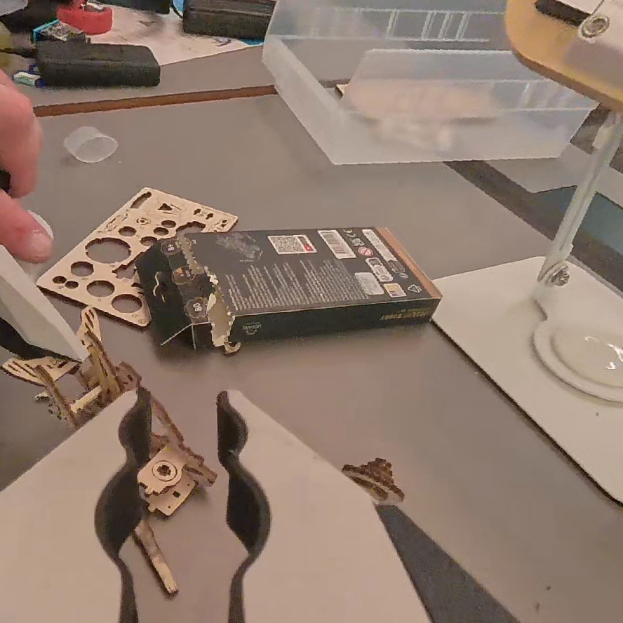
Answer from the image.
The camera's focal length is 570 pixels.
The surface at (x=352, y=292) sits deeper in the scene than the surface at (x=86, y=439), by 32 centimetres.
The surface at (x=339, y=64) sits 78 centimetres from the camera.
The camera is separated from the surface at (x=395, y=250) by 48 centimetres.
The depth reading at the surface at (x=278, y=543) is 8 centimetres.
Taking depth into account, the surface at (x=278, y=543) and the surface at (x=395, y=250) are 41 centimetres apart.
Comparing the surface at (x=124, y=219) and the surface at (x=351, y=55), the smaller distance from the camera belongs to the surface at (x=124, y=219).
